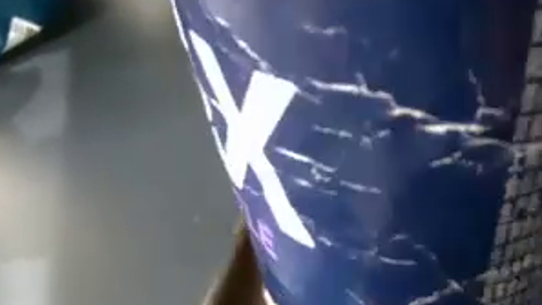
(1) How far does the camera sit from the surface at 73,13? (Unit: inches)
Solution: about 12.4 in
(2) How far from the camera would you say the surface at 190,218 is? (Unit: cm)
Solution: about 21.0 cm
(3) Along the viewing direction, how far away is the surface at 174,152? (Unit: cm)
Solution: about 23.5 cm
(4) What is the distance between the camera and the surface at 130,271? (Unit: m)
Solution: about 0.196 m
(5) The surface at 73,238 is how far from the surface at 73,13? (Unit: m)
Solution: about 0.146 m
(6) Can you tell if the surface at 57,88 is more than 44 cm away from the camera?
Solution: no
